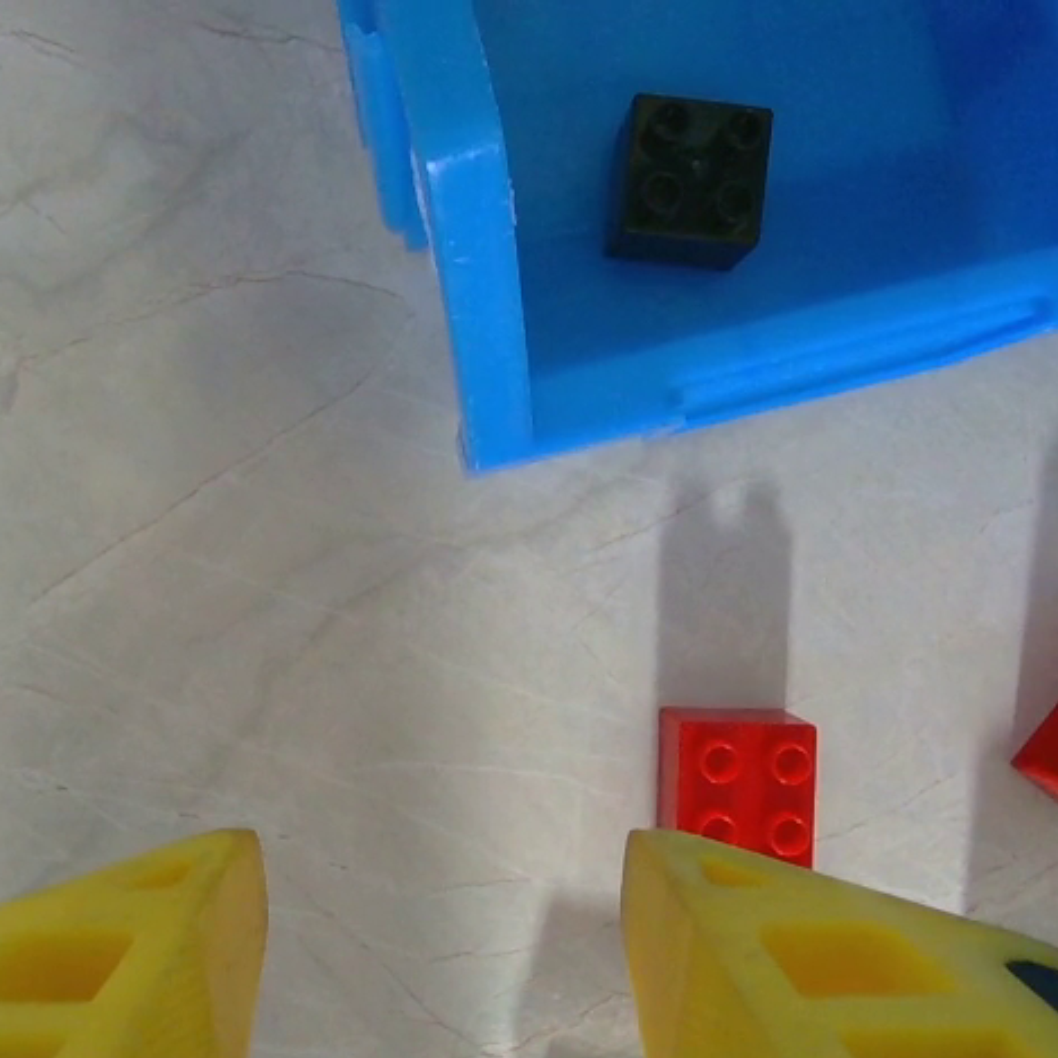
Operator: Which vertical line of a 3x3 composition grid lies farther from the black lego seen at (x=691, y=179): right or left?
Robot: left
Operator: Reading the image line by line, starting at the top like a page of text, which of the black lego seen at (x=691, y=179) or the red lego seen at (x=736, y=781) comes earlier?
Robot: the black lego
